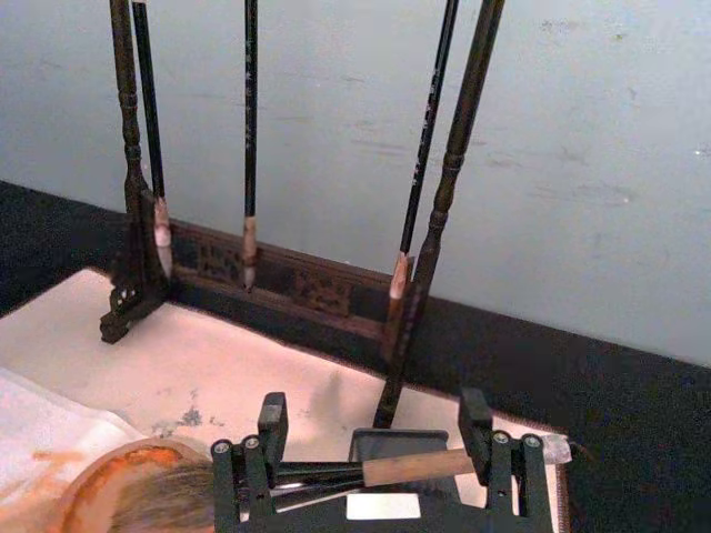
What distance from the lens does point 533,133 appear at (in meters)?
0.406

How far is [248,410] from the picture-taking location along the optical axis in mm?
344

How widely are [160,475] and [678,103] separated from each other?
0.479m

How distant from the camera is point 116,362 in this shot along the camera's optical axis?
1.224ft

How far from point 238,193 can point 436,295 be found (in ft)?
0.896

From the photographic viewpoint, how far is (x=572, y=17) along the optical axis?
0.357m

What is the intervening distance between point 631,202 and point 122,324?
1.589ft

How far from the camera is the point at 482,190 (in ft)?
1.462

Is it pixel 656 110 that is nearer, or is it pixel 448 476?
pixel 448 476

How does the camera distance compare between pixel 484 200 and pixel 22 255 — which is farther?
pixel 22 255

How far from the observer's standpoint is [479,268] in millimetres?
485

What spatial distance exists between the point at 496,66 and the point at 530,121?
60 mm

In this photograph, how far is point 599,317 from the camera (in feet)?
1.530

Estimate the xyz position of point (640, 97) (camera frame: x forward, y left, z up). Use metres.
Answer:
(0.367, -0.244, 0.144)

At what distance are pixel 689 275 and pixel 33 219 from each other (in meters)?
0.765

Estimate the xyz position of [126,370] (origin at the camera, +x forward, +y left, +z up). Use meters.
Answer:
(0.367, 0.191, -0.087)

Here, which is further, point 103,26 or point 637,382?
point 103,26

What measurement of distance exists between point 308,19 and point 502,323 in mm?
371

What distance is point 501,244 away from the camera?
465 mm

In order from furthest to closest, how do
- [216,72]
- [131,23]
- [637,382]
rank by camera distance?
[216,72] > [637,382] > [131,23]

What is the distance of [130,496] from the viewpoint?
254mm

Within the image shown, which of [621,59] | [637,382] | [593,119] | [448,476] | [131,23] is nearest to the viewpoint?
[448,476]

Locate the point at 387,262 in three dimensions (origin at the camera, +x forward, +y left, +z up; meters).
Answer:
(0.520, -0.041, 0.005)
